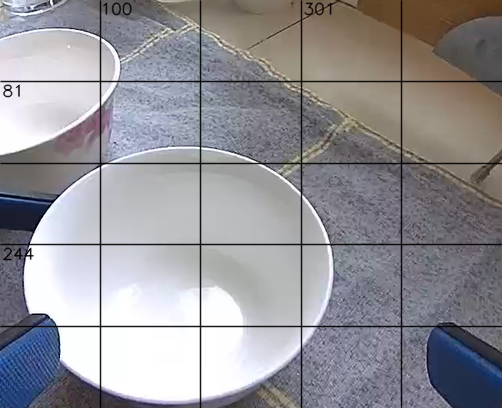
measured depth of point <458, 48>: 28.7 cm.
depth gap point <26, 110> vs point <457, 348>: 20.1 cm.
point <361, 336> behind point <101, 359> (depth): 4.4 cm.
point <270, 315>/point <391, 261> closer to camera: Point <270, 315>.
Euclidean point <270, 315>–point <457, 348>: 11.1 cm.
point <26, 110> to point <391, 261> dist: 22.1 cm.
